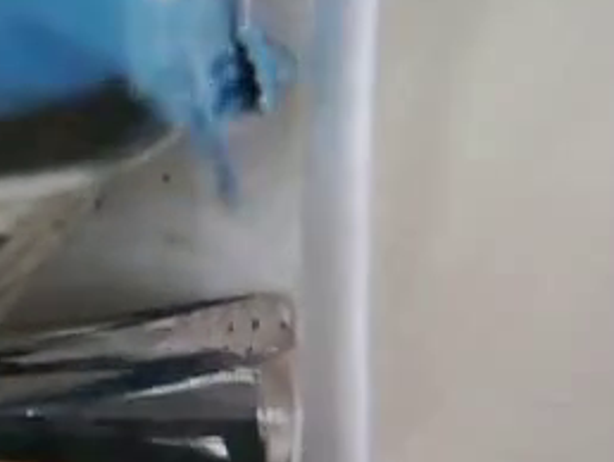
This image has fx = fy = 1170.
**Estimate the camera's range to point x=396, y=427. I need it in millimetres. Digits only.**
184

**How far would I have to move to get from point x=277, y=194 to point x=396, y=427 in a straight line, in millimetres? Digits only.**
43

**Can you tell how far point x=220, y=229 is from the camera, in millimetres? Digits only.**
196

**Give me the depth of point x=186, y=234. I need it in millimetres. Digits only.**
197

**Estimate the camera's range to point x=277, y=194. I need it in millimetres. Digits only.**
195

**Looking at this photo, what's the depth of point x=163, y=241, in millimetres? Digits only.**
197

**What depth does the camera see point x=15, y=432 at, in millimetres? Digits only.**
194

